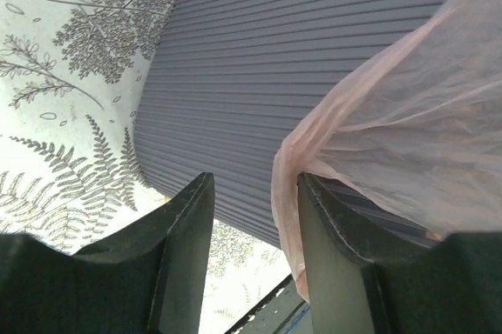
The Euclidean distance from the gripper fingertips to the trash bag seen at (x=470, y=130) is 7.7 centimeters.
